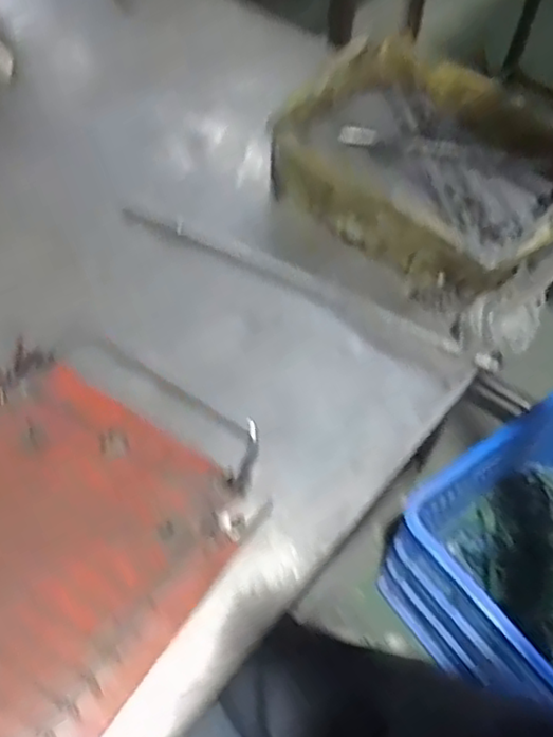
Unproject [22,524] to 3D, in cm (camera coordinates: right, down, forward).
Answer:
(-18.1, 11.1, 51.1)

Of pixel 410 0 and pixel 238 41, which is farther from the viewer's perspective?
pixel 410 0

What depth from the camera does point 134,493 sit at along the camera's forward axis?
1.722ft

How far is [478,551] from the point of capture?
1.229 meters

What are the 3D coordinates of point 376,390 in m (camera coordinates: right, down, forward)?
(0.081, 0.019, 0.603)

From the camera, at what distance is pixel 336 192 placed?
2.111ft

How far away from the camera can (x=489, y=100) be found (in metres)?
0.701

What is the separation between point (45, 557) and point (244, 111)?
0.483 meters

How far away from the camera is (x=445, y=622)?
1017 millimetres

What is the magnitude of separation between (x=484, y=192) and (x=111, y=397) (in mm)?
354

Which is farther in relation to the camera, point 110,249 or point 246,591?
point 110,249

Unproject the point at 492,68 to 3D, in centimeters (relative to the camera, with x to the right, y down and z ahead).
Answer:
(53.5, -74.4, 190.2)

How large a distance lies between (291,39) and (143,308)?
37.9cm

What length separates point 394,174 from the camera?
64.5cm

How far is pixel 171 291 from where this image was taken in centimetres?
64.5

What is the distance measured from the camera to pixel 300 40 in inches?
32.29

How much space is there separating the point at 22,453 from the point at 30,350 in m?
0.082

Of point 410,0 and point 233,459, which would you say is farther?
point 410,0

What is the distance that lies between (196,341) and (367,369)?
14.8cm

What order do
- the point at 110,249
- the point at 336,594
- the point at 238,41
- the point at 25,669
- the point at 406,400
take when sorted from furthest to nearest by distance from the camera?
the point at 336,594
the point at 238,41
the point at 110,249
the point at 406,400
the point at 25,669

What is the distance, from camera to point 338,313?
62.8 centimetres

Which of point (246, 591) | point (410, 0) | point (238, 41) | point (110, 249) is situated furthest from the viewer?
point (410, 0)

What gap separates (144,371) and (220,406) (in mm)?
77
